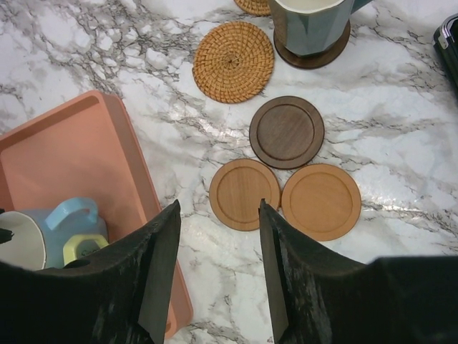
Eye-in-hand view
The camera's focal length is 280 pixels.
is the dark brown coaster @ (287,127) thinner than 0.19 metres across Yes.
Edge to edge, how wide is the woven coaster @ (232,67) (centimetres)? Probably around 10.7 centimetres.
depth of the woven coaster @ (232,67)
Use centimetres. I'd say 36.2 centimetres.
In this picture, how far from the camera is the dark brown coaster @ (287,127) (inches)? I'd say 13.4 inches.
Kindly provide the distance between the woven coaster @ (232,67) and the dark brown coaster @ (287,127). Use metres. They're about 0.106 metres apart.
